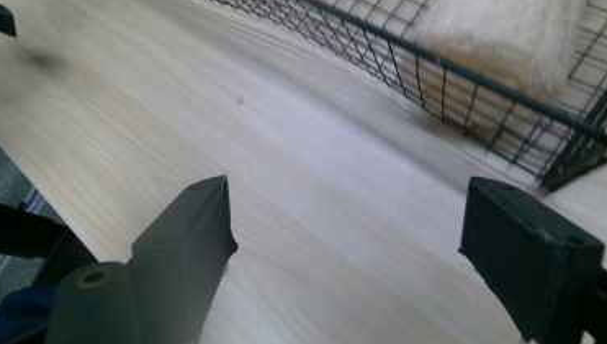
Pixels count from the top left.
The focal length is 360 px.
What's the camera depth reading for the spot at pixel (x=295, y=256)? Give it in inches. 8.1 in
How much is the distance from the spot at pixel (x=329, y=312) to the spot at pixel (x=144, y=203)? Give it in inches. 5.9 in
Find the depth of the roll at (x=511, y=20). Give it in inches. 5.0 in
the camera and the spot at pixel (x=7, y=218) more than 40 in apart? no
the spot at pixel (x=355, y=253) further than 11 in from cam no
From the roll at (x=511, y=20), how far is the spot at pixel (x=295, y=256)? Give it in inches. 6.0 in
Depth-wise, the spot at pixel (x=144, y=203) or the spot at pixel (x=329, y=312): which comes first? the spot at pixel (x=329, y=312)
